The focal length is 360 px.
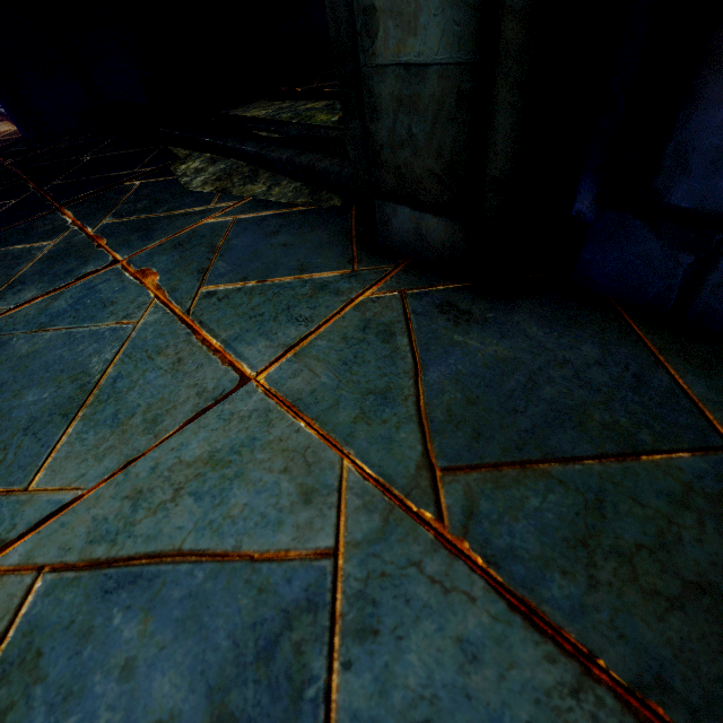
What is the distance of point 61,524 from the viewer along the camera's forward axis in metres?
0.76

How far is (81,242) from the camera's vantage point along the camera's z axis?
1.82 metres

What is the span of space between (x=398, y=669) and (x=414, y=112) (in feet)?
3.99

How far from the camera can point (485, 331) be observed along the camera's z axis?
1005 mm

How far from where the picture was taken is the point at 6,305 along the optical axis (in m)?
1.48

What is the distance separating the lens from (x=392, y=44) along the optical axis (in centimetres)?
92

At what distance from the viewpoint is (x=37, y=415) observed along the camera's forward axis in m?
1.02

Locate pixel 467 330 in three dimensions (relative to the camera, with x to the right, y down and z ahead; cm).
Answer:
(30, -9, 102)

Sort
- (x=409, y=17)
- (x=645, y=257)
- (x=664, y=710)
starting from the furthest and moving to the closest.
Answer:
(x=645, y=257) > (x=409, y=17) > (x=664, y=710)

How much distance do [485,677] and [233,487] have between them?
54 cm

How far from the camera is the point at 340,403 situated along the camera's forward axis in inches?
35.6

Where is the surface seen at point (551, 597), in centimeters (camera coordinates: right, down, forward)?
(30, 37, 57)

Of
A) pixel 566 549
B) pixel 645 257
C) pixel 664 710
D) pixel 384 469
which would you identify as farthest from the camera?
pixel 645 257

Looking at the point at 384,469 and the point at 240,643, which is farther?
the point at 384,469

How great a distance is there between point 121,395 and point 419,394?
2.75ft

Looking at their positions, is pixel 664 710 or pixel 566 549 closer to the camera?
pixel 664 710

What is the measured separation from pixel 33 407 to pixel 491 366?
4.23ft

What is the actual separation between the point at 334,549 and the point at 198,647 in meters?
0.25

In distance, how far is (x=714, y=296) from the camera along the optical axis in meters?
0.86

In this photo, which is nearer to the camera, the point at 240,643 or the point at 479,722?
the point at 479,722

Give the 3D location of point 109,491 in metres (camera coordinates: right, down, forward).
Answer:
(-0.56, 0.29, 0.80)

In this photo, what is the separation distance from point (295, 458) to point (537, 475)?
1.62 feet

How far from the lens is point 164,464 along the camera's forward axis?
83 cm
